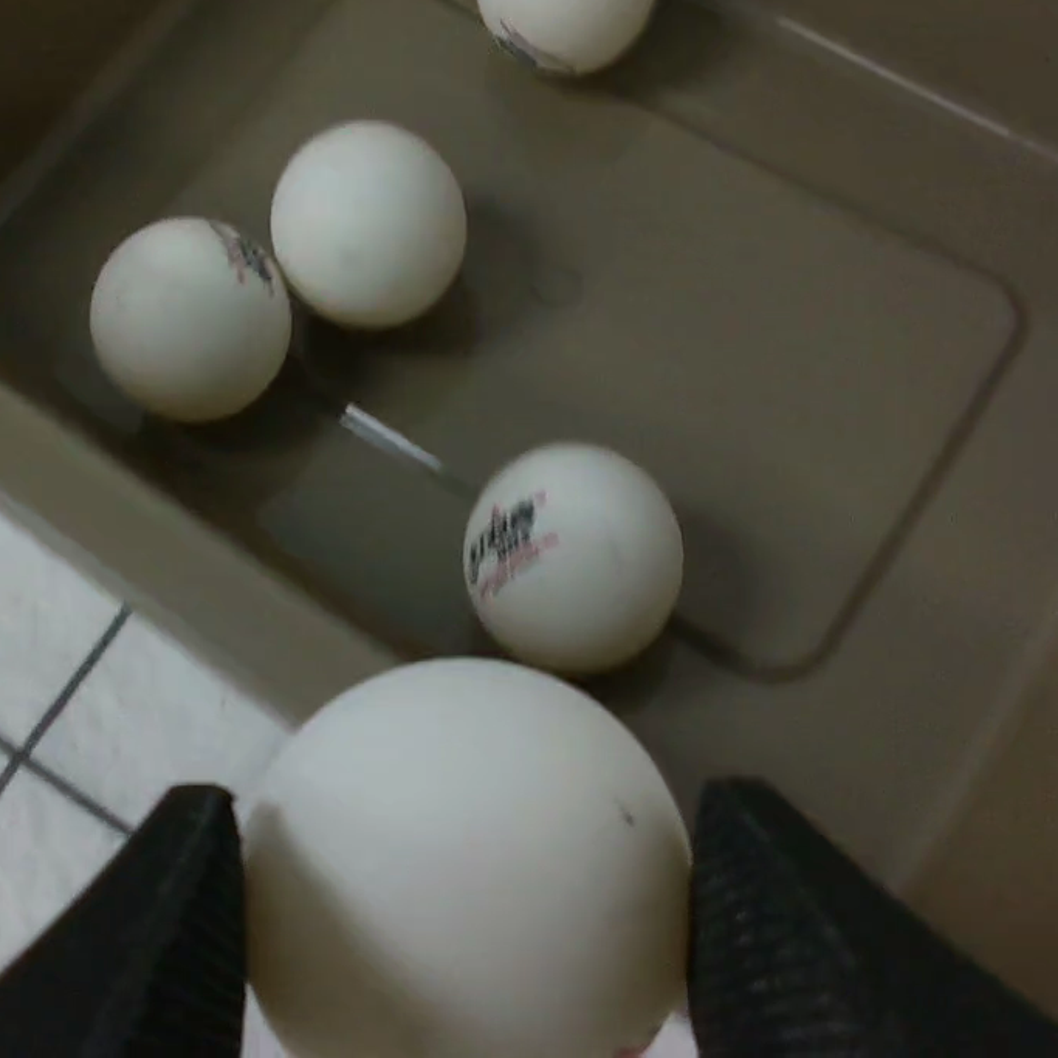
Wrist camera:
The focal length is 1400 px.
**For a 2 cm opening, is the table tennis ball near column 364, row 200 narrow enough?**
no

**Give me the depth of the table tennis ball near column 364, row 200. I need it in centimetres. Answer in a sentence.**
The table tennis ball near column 364, row 200 sits about 27.4 cm away.

